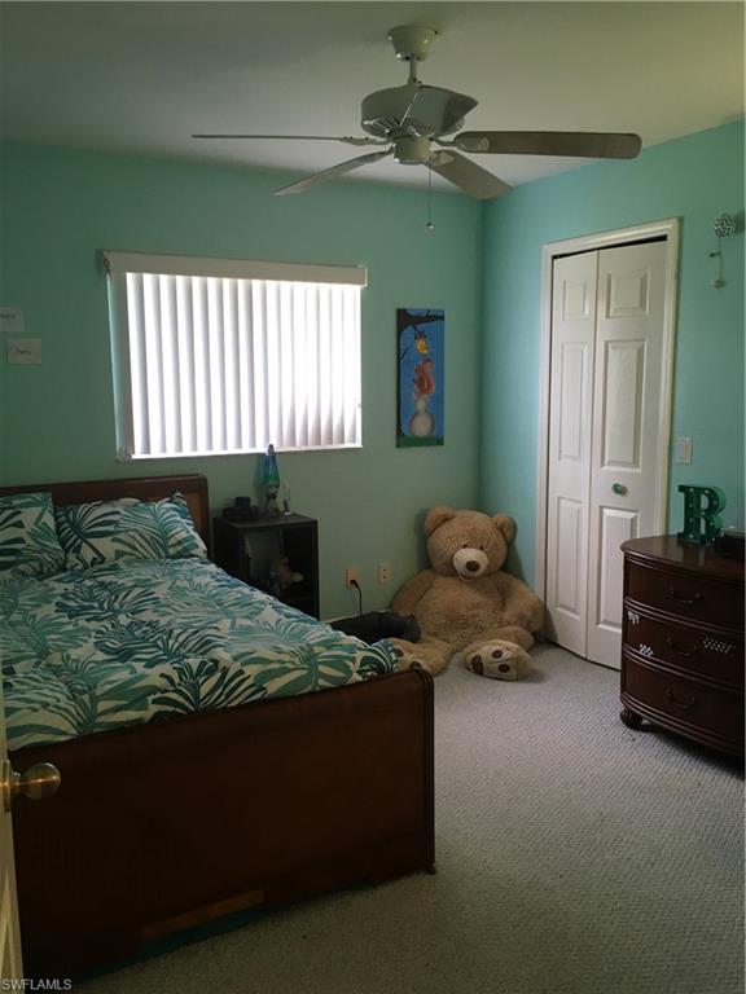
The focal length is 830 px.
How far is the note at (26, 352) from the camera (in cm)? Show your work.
Edges: (6, 351), (42, 351)
Physical size ≈ 16.0 cm
Apparent size = 42 - 6 = 36 px
Distance from the camera = focal length * physical size / apparent size = 830 * 16.0 / 36 = 368.9 cm
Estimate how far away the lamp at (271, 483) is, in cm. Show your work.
Edges: (270, 443), (270, 514)
Physical size ≈ 35.4 cm
Apparent size = 514 - 443 = 71 px
Distance from the camera = focal length * physical size / apparent size = 830 * 35.4 / 71 = 413.8 cm
